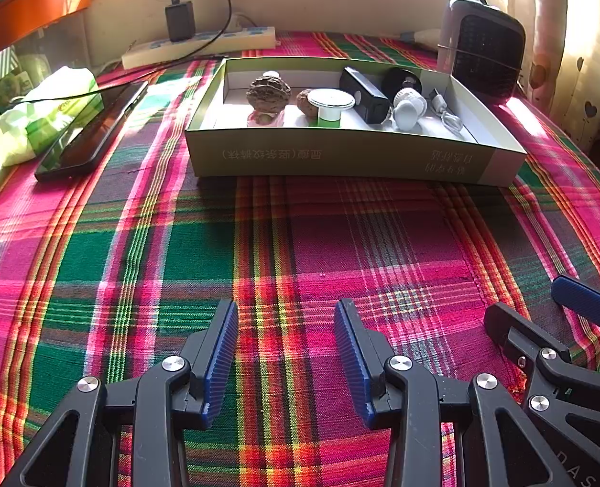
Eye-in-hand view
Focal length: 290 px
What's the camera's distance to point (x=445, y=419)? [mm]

65

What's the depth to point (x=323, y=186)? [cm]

18.0

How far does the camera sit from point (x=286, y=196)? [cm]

17.3

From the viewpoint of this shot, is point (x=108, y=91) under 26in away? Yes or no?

yes

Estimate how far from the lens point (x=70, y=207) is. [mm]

165

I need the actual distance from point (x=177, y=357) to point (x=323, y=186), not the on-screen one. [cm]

13.4

